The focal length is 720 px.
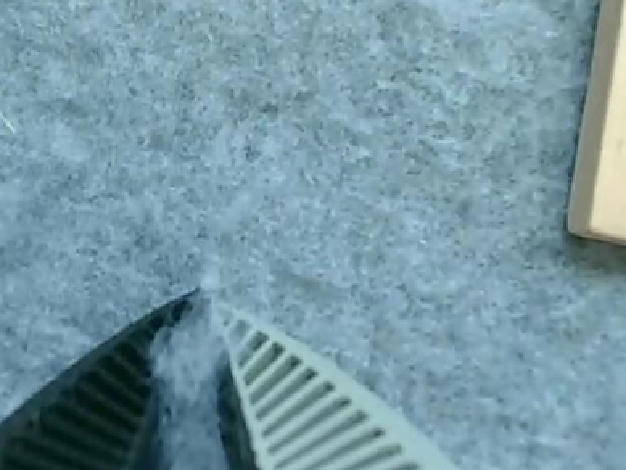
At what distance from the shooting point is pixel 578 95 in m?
0.133

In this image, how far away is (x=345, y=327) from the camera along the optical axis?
0.421 feet

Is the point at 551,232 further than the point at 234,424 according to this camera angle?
Yes

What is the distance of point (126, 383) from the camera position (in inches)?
4.12

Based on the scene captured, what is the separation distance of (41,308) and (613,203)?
100 millimetres

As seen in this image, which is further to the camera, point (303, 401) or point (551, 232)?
point (551, 232)

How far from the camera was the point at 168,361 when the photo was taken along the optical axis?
0.115 m

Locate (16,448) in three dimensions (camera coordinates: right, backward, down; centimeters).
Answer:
(-3.6, -8.8, 2.6)

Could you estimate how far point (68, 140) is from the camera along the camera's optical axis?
0.123 meters

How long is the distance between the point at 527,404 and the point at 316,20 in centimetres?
7.6

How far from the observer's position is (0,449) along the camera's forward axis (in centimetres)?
8.7

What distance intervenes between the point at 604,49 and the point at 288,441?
0.089 metres

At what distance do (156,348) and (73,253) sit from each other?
25 mm

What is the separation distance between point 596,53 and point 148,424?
99 mm

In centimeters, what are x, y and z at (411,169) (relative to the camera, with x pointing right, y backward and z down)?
(1.7, -13.0, -1.2)

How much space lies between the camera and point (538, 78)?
0.132 m

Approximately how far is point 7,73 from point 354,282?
0.071 meters

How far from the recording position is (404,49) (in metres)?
0.130

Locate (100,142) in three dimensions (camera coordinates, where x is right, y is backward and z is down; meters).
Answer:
(-0.037, -0.124, -0.016)

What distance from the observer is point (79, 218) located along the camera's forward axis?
0.123m
